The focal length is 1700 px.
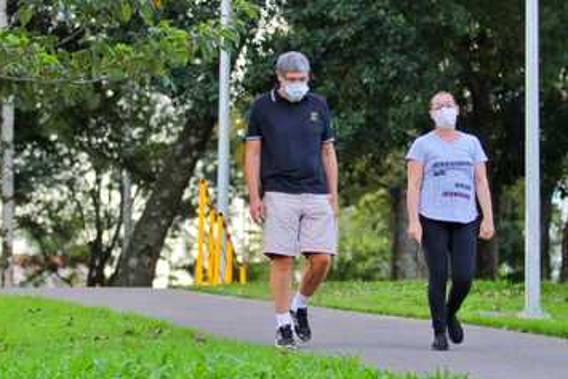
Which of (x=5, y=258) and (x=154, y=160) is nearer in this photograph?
(x=5, y=258)

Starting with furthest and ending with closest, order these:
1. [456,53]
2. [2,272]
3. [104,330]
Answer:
[2,272] → [456,53] → [104,330]

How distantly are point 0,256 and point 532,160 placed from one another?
85.2ft

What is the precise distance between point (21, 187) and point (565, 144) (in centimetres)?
1503

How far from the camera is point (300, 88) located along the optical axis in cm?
1149

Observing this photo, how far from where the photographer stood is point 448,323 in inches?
500

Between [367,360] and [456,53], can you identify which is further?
[456,53]

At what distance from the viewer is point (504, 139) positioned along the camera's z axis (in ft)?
116

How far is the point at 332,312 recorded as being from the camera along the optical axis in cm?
1771

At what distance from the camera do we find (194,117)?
32844 millimetres

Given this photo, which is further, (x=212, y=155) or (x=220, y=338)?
(x=212, y=155)

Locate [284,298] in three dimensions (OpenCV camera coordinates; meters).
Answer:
(0.00, 0.75, 11.75)

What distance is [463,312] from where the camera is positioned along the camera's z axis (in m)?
17.2

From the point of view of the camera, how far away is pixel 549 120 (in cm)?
3481

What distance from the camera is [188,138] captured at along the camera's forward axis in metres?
34.0

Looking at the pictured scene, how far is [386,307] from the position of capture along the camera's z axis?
18390 mm

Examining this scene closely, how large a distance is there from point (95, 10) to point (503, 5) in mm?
19883

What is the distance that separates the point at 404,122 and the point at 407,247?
1105cm

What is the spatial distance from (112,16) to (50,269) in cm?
3797

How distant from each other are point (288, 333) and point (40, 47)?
3271 millimetres

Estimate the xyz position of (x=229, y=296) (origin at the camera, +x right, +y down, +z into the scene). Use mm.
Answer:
(-692, 1363, 21685)

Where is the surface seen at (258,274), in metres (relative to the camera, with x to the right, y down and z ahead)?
(-0.72, 2.39, 48.13)

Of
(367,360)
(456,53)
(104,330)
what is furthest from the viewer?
(456,53)
